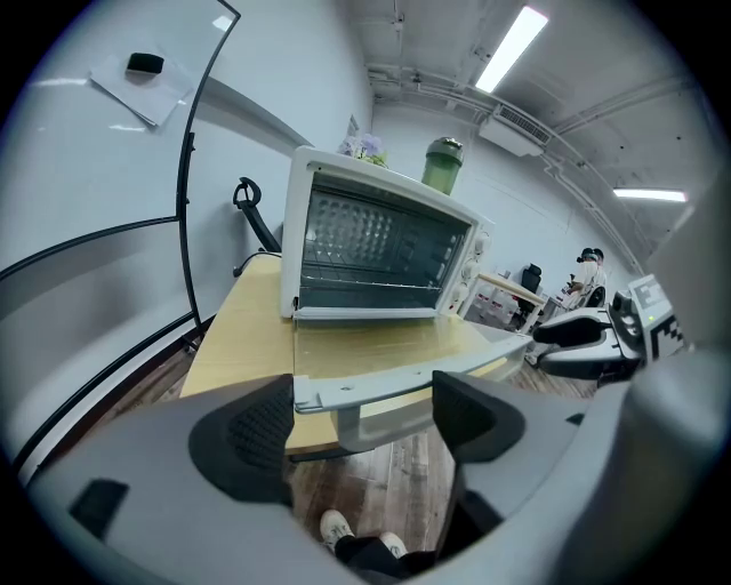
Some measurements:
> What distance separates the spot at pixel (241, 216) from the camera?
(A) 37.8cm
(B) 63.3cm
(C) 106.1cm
(C)
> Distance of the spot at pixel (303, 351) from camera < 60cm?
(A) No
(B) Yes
(B)
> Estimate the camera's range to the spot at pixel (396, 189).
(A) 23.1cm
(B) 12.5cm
(A)
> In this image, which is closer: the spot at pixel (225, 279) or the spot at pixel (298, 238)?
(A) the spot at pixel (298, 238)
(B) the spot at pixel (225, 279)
(A)
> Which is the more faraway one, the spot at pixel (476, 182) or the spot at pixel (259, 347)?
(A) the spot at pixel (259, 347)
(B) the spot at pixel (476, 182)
(B)
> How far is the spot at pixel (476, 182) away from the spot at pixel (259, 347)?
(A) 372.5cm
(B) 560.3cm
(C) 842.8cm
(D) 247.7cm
(A)
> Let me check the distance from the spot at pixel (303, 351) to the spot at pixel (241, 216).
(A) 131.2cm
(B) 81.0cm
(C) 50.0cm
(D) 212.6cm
(A)
